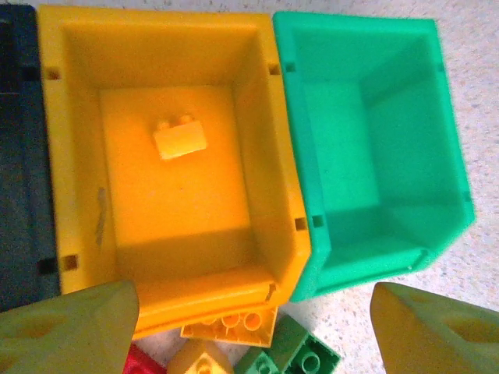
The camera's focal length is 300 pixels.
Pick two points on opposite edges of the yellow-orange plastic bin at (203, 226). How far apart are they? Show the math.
Physical size ~ 11.9 cm
Opposite edges: (52, 175), (292, 154)
Size in the image = sqrt((292 - 52)**2 + (175 - 154)**2) = 241 px
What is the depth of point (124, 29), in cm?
15.6
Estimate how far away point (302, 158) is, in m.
0.168
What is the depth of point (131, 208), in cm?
21.3
